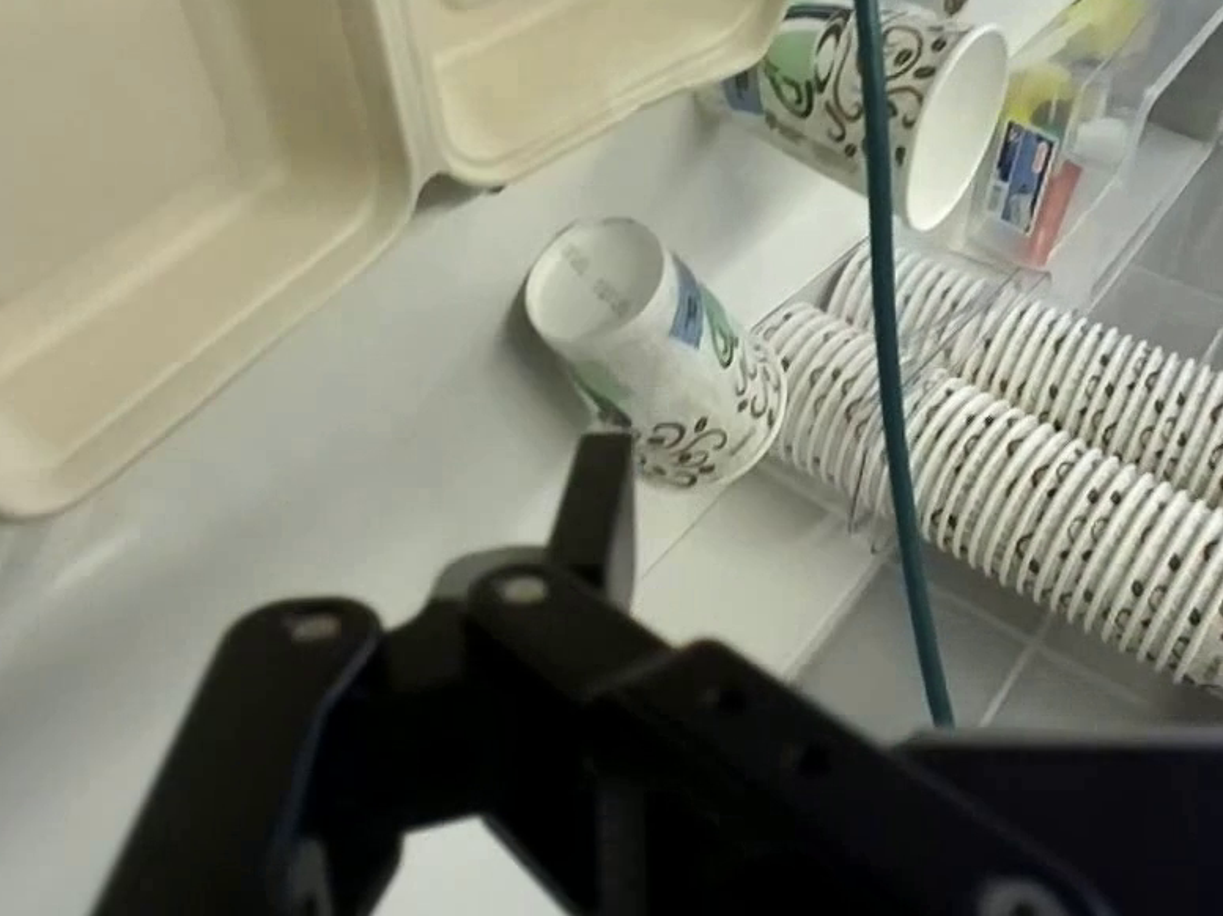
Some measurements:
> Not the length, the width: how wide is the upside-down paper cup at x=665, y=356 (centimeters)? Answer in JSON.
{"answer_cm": 6.7}
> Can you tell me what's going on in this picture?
A black gripper reaches toward a patterned paper cup on a white surface, with a beige takeout container, another loose cup, long stacks of cups and a clear bin around it.
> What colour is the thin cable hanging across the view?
Dark teal green
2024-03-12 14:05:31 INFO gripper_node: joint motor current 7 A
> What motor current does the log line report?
The log line reports a motor current of 7 A.
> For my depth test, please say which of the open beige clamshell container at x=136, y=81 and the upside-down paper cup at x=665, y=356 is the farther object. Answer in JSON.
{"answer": "upside-down paper cup"}
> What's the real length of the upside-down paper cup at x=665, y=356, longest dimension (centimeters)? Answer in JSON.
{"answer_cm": 13.6}
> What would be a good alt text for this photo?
Black gripper near a paper cup on a white surface, with stacked cups beside it.
